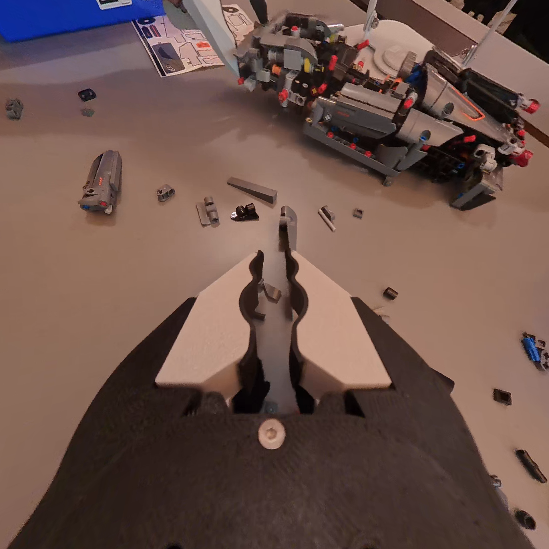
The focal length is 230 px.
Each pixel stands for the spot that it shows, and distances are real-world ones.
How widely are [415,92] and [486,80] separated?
60mm

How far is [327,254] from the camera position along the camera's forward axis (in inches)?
7.61

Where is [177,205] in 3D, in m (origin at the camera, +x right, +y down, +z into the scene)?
(-0.085, -0.061, 0.202)

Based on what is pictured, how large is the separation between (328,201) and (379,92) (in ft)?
0.310

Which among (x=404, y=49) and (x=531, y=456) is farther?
(x=404, y=49)

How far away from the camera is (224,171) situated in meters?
0.222

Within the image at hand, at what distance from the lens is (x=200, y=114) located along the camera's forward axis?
25.1 cm

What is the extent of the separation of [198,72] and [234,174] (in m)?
0.172

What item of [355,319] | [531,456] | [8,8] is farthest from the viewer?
[8,8]

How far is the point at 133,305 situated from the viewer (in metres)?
0.165

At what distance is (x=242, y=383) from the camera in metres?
0.073

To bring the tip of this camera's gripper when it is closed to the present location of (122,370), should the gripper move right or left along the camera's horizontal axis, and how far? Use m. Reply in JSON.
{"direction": "left", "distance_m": 0.044}

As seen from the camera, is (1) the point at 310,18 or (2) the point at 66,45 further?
(2) the point at 66,45

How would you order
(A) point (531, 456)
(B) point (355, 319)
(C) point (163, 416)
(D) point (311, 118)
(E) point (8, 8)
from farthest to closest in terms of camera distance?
(E) point (8, 8) > (D) point (311, 118) > (A) point (531, 456) > (B) point (355, 319) > (C) point (163, 416)

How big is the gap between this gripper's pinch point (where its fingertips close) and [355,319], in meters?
0.081

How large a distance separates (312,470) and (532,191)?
1.145ft

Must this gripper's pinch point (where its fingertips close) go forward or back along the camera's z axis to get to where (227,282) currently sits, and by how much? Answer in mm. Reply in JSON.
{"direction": "back", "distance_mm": 51}

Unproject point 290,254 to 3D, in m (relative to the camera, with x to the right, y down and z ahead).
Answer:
(0.009, -0.011, 0.125)

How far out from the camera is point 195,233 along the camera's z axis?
0.193m

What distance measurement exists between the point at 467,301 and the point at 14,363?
322mm

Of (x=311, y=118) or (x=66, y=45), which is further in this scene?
(x=66, y=45)

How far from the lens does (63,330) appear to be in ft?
0.508

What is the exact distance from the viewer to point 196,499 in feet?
0.134

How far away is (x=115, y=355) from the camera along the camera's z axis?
5.96 inches

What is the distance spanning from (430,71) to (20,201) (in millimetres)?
345

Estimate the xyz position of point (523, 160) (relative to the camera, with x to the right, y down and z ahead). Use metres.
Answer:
(0.207, -0.095, 0.192)

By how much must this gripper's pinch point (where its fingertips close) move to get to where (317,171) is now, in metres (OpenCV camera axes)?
(0.042, -0.088, 0.077)
